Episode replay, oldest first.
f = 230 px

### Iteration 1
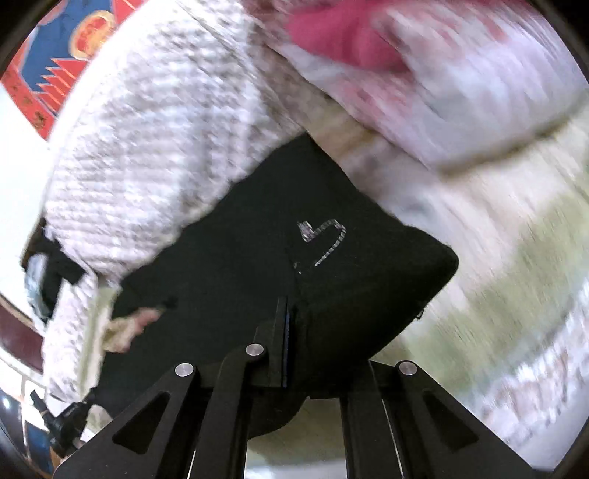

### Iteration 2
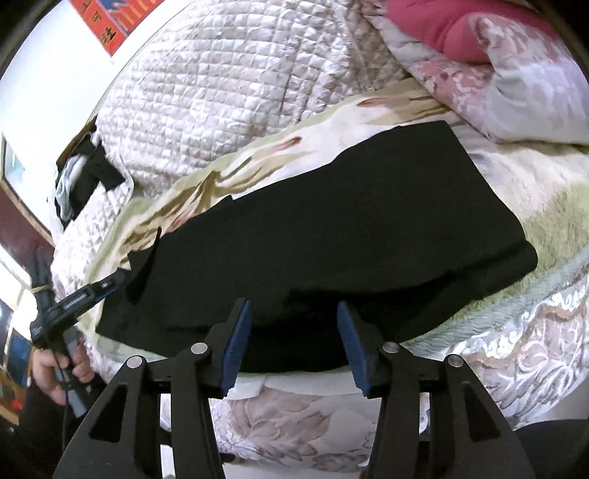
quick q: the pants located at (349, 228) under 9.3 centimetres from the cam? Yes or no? No
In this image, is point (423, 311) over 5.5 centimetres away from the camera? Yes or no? Yes
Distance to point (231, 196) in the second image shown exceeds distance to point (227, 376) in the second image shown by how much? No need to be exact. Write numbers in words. Thirty centimetres
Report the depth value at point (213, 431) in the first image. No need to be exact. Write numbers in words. Four centimetres
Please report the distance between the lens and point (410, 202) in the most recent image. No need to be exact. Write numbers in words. Fourteen centimetres
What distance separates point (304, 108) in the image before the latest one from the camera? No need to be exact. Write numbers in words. Forty-two centimetres
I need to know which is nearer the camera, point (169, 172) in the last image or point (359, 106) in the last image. Point (359, 106) in the last image
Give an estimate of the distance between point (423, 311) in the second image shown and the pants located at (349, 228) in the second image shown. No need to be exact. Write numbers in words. Eight centimetres
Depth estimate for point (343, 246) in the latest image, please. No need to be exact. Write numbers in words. Sixteen centimetres
